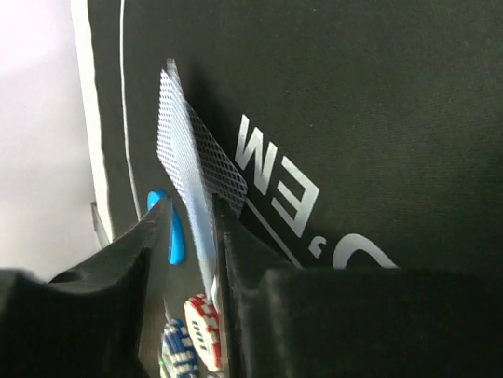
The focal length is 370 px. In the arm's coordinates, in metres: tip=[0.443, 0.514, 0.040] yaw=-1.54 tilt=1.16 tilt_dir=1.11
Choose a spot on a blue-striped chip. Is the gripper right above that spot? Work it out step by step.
Blue-striped chip: at (179, 355)
Where the gripper would land: (213, 198)
Offset right in the picture ≈ -0.054 m
Offset up in the picture ≈ -0.158 m
Picture right, in the arm's axes = (cos(yaw), sin(yaw)) = (cos(-1.54), sin(-1.54)) = (0.031, -1.000)
Picture up, in the arm's axes = (-sin(yaw), cos(yaw)) = (1.000, 0.031)
Move = offset right * picture right + offset up * picture up = -0.054 * (0.031, -1.000) + (-0.158) * (1.000, 0.031) = (-0.160, 0.049) m
New position = tip + move = (0.443, 0.514) + (-0.160, 0.049) = (0.283, 0.563) m
Distance to move = sqrt((-0.160)^2 + 0.049^2) = 0.167 m
Lined up (within 0.02 m)? 0.167 >= 0.02, so no
